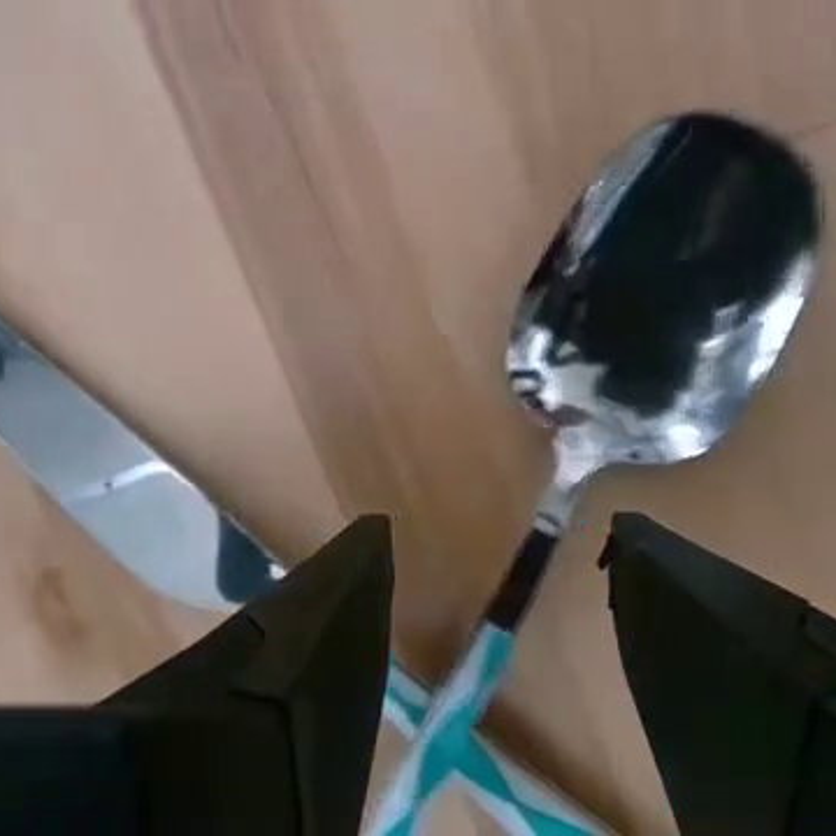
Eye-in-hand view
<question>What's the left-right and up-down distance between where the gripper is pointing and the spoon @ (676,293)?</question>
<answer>0.8 inches to the right; 1.5 inches up</answer>
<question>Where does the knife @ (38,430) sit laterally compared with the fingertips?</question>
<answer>2.8 inches to the left</answer>
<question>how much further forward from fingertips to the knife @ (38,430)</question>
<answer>roughly 0.5 inches</answer>
